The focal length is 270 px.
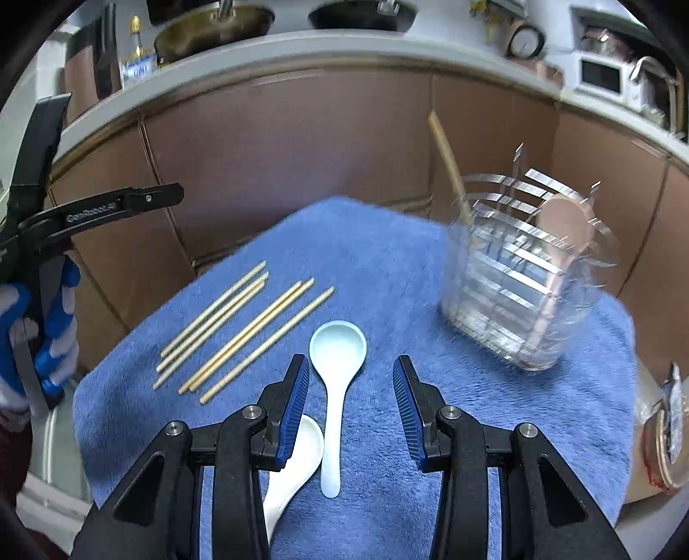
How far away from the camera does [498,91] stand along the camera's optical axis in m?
0.447

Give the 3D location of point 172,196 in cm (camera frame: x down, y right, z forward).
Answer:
(-7.6, -13.9, 16.3)

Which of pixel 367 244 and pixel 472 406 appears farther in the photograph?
pixel 367 244

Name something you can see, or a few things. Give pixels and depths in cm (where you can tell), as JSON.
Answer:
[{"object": "pale blue spoon", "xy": [334, 379], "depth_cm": 21.5}, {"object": "clear slatted utensil holder", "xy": [521, 280]}, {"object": "white spoon", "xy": [297, 457]}, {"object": "pinkish spoon", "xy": [564, 224], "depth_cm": 14.2}, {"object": "bag", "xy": [663, 435]}, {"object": "blue towel", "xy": [388, 267], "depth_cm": 33.4}]

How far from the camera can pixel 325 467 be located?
0.161 meters

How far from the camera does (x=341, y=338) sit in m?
0.239

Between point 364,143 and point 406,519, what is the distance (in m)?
0.551

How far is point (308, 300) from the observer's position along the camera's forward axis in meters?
0.301

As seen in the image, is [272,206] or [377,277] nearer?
[377,277]

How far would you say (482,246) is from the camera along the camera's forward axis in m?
0.186

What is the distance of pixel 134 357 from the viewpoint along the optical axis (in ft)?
0.814

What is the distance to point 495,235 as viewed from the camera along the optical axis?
0.572ft

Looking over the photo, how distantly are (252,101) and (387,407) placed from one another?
0.466 meters

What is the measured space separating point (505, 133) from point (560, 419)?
710 millimetres

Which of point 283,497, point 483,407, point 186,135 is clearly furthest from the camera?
point 186,135

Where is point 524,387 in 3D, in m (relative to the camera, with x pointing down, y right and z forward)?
(0.085, 0.157, 0.191)

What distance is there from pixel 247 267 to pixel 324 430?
0.261 metres

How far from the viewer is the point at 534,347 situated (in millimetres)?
178
